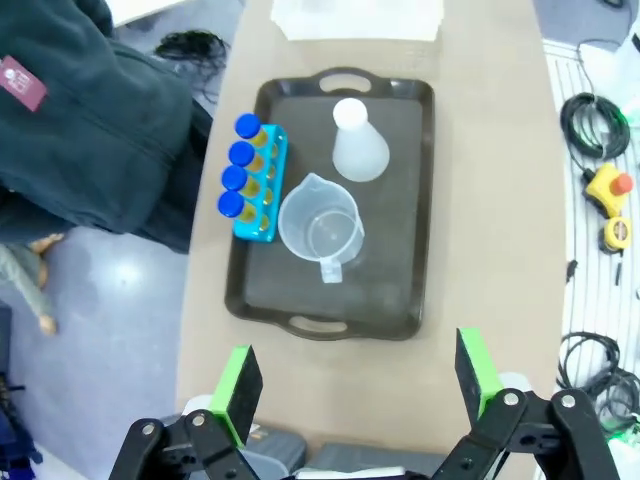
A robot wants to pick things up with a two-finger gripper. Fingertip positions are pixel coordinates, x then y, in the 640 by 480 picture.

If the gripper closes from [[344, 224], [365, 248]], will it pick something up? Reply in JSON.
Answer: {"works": true}

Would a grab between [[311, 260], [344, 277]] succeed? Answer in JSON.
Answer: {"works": true}

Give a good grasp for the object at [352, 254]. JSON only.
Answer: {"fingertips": [[314, 270], [370, 228]]}

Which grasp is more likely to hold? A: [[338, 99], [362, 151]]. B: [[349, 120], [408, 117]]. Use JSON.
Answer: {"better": "A", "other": "finger_hits_object"}

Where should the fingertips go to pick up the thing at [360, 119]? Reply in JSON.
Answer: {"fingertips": [[324, 130], [383, 126]]}

